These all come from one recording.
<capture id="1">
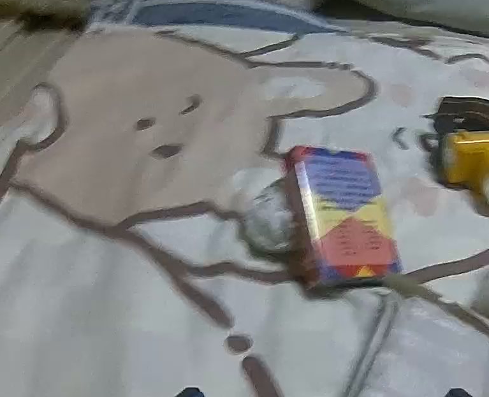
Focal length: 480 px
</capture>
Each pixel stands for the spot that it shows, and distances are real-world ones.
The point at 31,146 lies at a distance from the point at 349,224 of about 26.7 cm.
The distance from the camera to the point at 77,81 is 45.6 cm.
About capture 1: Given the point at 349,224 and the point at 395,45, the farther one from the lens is the point at 395,45.
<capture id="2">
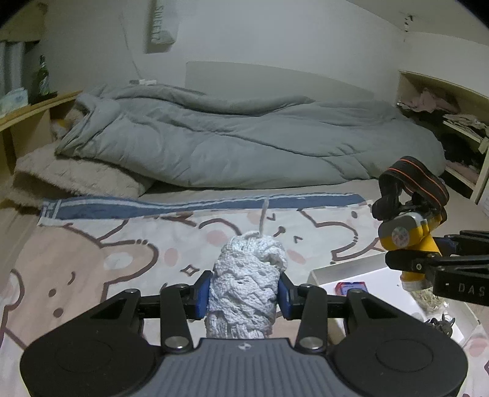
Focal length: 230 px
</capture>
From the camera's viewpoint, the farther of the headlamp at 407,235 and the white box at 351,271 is the white box.
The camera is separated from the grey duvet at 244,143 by 71.1 cm.
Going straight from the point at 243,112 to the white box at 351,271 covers 76.9 cm.
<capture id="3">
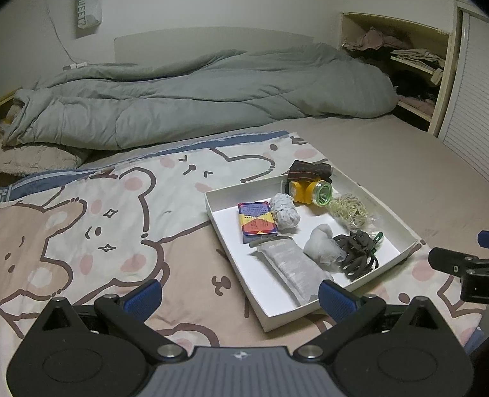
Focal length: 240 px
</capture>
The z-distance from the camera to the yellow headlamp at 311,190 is 44.9 cm.
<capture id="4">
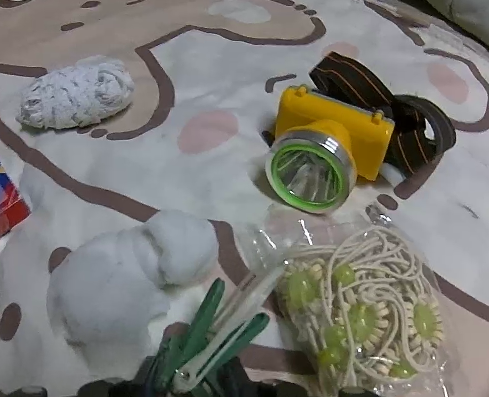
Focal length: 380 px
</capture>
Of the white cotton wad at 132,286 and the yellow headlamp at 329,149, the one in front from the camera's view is the white cotton wad.
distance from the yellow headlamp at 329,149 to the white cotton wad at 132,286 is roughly 11.8 cm
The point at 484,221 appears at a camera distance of 23.3 cm.
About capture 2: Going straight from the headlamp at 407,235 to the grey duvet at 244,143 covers 64.0 cm.
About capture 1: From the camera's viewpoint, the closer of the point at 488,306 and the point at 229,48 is the point at 488,306.
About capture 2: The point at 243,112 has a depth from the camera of 88.5 cm.
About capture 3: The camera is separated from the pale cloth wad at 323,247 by 34.5 cm.
